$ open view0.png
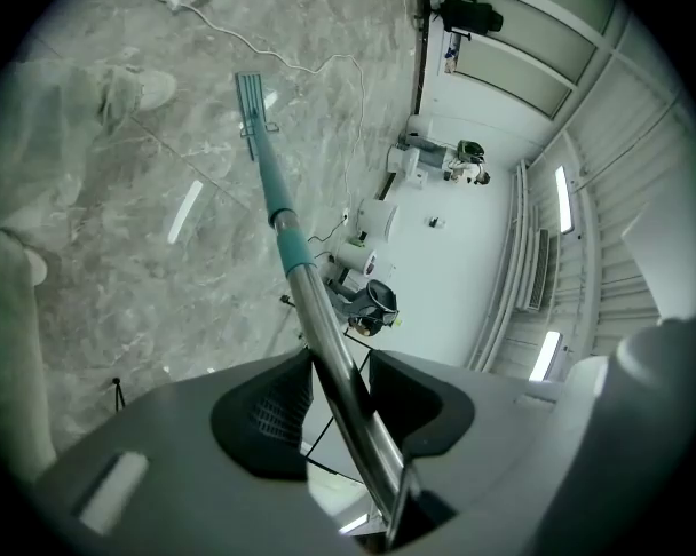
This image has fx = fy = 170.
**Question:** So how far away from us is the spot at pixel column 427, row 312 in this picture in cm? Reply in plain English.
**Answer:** Approximately 261 centimeters.

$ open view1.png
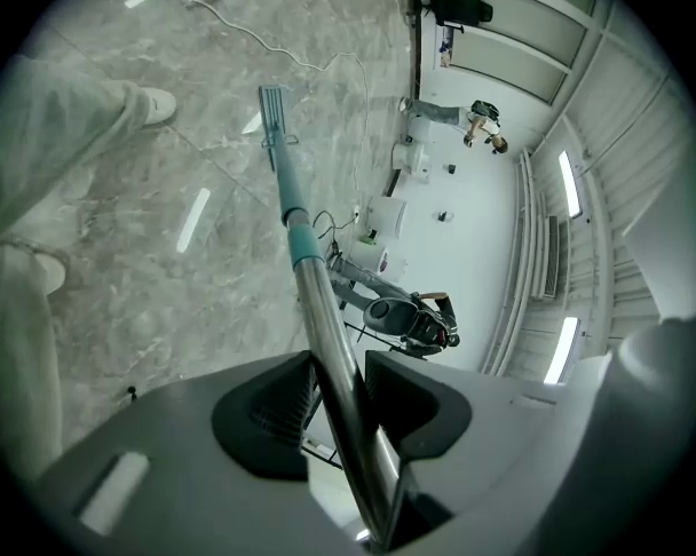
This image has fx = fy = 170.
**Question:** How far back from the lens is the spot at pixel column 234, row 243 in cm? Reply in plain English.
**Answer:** It's 61 centimeters away.

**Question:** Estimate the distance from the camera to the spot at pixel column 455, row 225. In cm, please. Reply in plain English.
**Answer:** About 263 centimeters.

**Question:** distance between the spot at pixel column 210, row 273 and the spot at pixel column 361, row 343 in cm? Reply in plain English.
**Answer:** Close to 229 centimeters.

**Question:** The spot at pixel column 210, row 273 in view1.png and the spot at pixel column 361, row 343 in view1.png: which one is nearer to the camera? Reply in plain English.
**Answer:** The spot at pixel column 210, row 273 in view1.png is nearer.

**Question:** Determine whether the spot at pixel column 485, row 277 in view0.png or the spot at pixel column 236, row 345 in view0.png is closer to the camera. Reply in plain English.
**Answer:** The spot at pixel column 236, row 345 in view0.png.

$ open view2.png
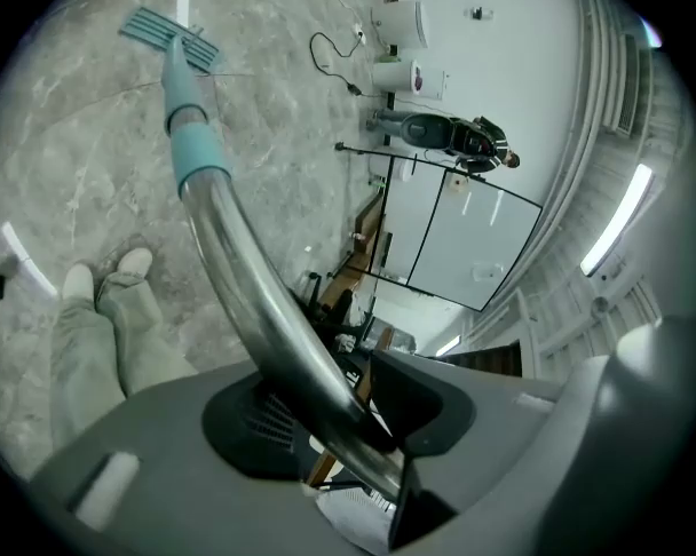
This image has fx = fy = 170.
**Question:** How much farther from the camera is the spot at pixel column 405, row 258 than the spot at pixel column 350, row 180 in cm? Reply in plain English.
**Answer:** 146 centimeters, approximately.

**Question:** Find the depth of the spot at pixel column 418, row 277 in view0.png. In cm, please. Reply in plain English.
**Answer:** Roughly 271 centimeters from the viewpoint.

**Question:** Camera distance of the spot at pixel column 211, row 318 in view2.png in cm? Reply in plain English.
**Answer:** Maybe 68 centimeters.

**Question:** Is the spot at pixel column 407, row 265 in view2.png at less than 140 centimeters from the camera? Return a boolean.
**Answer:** False

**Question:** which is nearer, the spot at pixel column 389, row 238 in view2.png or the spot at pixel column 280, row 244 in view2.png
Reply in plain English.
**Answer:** It's the spot at pixel column 280, row 244 in view2.png.

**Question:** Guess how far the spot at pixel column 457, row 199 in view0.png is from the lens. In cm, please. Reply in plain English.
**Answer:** I'd say 277 centimeters.

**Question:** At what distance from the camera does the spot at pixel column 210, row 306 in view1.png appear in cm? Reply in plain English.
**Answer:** About 60 centimeters from the camera.

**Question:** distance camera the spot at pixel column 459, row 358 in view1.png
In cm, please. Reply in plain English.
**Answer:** The spot at pixel column 459, row 358 in view1.png sits about 233 centimeters away.

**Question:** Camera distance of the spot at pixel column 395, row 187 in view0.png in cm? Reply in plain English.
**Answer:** Roughly 299 centimeters.

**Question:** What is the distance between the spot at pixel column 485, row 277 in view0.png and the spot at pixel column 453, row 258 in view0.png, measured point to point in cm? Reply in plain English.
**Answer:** About 65 centimeters, straight-line.

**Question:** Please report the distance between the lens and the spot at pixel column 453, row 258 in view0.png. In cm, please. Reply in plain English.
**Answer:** It's about 264 centimeters away.

